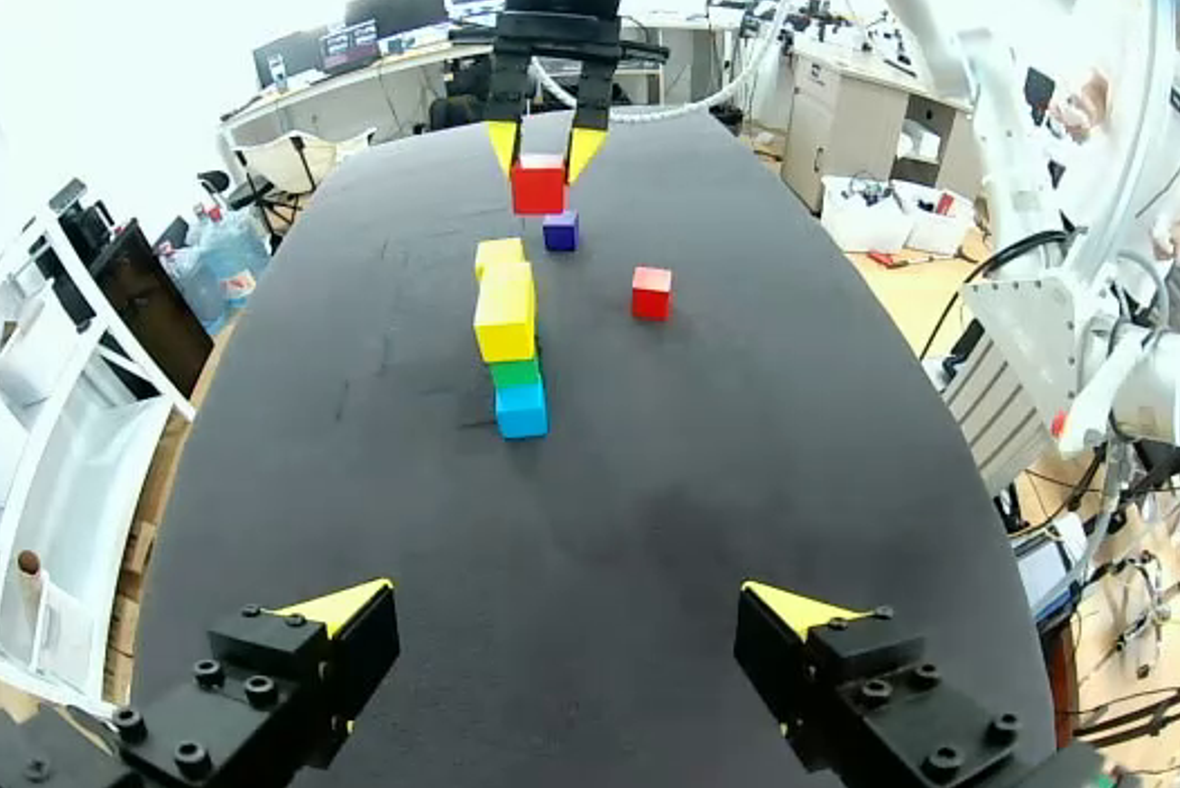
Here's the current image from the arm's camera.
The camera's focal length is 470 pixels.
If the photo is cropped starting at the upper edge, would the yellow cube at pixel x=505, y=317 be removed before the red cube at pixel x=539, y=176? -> No.
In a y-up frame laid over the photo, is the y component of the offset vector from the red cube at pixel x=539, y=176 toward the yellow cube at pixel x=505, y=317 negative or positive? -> Negative.
